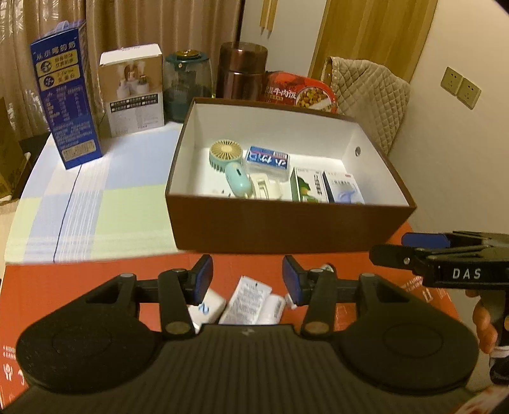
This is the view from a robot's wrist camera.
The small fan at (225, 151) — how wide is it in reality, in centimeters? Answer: Just about 6.6 cm.
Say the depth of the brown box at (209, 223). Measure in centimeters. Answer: 27.4 cm from the camera.
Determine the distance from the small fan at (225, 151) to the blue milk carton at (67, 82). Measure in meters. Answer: About 0.322 m, straight-line.
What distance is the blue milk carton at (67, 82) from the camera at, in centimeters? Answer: Depth: 27.5 cm.
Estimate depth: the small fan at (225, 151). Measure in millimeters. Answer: 426 mm, roughly.
